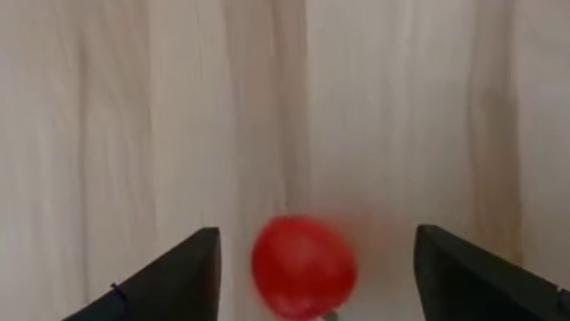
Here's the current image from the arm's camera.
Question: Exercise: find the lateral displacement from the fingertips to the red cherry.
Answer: left 0.3 cm

